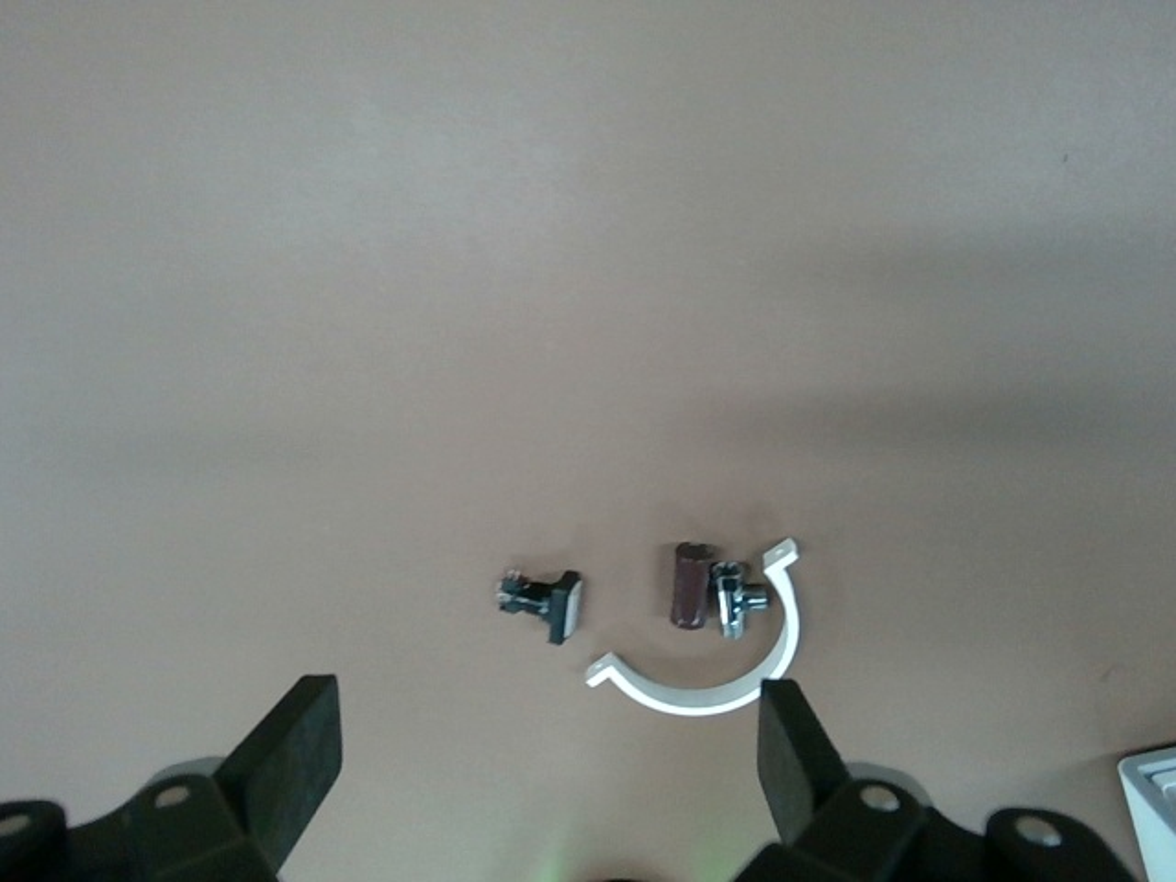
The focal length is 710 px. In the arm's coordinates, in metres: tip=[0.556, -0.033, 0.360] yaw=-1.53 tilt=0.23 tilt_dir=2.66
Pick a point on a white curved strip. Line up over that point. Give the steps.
White curved strip: pixel (671, 699)
Spot straight below the gripper: (638, 390)
Offset right in the image ≈ 0.028 m
Offset up in the image ≈ -0.255 m
Image right, in the arm's axes = (cos(yaw), sin(yaw)) = (cos(-1.53), sin(-1.53)) = (0.041, -0.999)
Image up, in the arm's axes = (-sin(yaw), cos(yaw)) = (0.999, 0.041)
Move = offset right × image right + offset up × image up = 0.028 × (0.041, -0.999) + (-0.255) × (0.999, 0.041) = (-0.254, -0.038) m
Target = tip + move = (0.556, -0.033) + (-0.254, -0.038) = (0.302, -0.071) m
Length of the move = √((-0.254)² + (-0.038)²) = 0.257 m
Already lined up (within 0.02 m)? 0.257 ≥ 0.02, so no
